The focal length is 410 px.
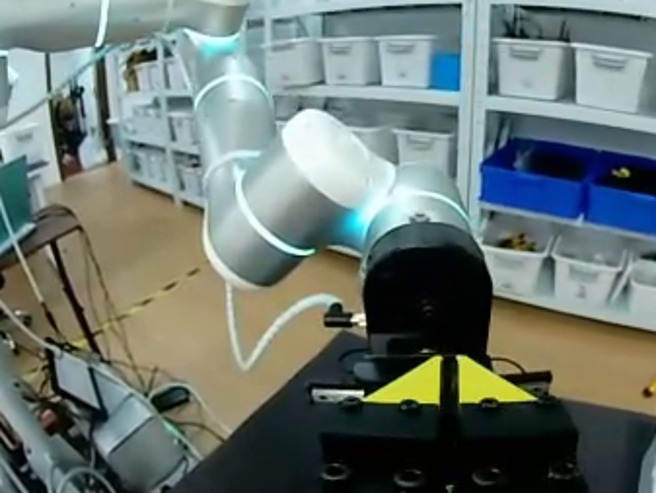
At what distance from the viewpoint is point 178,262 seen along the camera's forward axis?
2526 millimetres

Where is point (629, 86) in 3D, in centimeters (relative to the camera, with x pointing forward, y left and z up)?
(103.8, -99.4, 54.7)

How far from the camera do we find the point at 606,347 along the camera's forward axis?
4.633 feet

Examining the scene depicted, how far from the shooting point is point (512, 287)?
1642 mm

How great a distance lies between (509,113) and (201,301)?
1.869 m

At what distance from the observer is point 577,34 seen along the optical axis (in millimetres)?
1382

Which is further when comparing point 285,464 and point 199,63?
point 199,63

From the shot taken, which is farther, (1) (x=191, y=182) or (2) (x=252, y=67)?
(1) (x=191, y=182)

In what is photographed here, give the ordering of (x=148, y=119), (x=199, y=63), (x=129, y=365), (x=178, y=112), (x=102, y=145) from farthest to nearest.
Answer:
(x=102, y=145), (x=148, y=119), (x=178, y=112), (x=129, y=365), (x=199, y=63)

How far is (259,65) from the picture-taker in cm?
231.7

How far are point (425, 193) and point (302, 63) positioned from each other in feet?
5.683

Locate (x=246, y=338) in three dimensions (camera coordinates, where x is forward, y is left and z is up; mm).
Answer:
(1829, 388, -410)

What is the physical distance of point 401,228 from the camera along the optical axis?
219 millimetres

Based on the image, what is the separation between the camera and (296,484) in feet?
1.293

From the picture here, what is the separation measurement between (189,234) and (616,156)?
8.864 ft

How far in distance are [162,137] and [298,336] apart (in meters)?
2.384

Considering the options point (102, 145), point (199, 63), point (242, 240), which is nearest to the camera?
point (242, 240)

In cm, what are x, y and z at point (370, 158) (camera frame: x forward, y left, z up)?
(35.8, -3.7, 7.7)

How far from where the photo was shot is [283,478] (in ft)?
1.315

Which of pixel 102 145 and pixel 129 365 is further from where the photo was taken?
pixel 102 145

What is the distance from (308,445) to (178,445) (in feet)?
2.916

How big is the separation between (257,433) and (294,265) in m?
0.227

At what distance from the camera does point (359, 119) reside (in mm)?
2406
